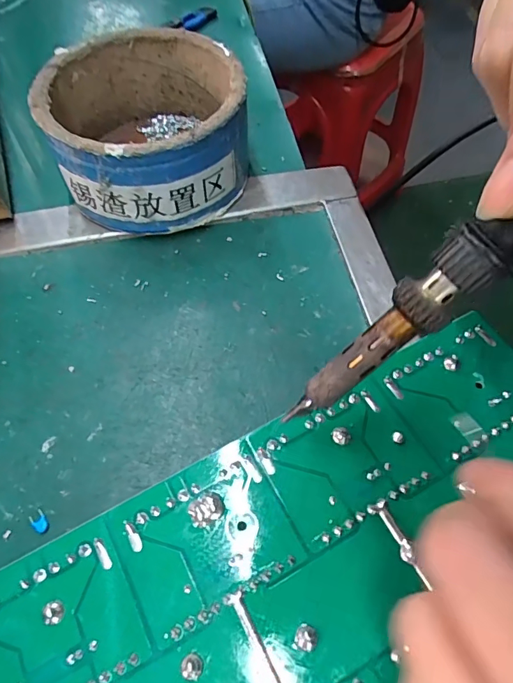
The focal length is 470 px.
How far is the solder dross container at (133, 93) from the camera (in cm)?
29.7
